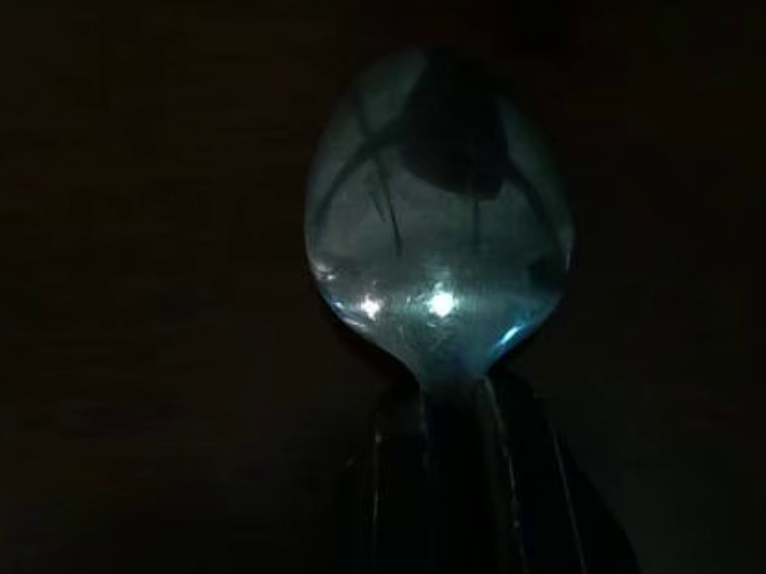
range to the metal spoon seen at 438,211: 9.9 centimeters
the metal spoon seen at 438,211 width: 3.7 centimeters
